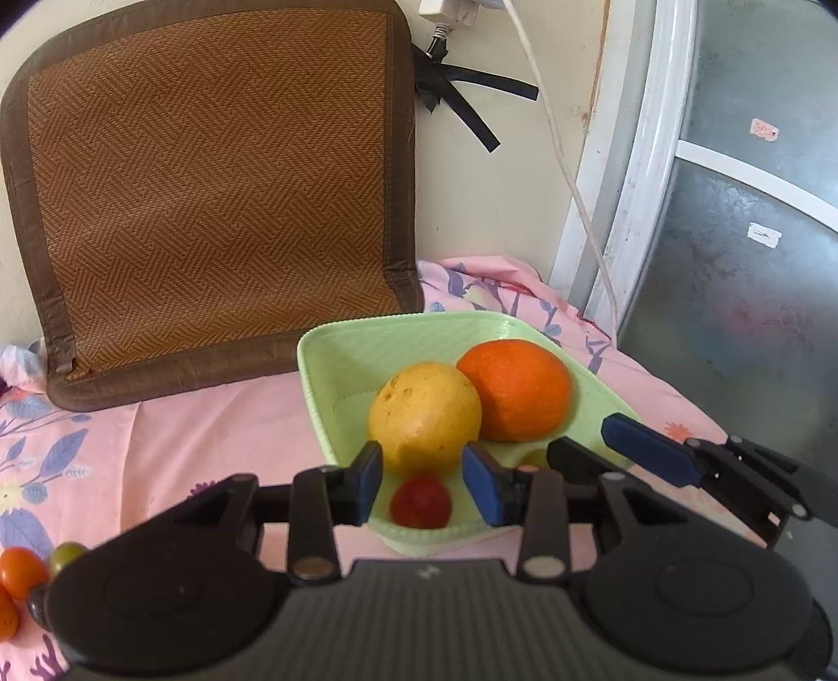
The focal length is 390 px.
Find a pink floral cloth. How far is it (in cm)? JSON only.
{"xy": [155, 469], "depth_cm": 18.5}
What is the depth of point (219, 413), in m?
0.24
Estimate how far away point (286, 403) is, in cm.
26.0
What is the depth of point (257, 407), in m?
0.25
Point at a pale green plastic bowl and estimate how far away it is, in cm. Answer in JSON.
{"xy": [347, 360], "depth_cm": 26.5}
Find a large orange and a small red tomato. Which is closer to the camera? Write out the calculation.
Large orange: at (525, 386), depth: about 21.6 cm
Small red tomato: at (420, 500), depth: about 16.0 cm
Comparison: 16.0 < 21.6
Answer: small red tomato
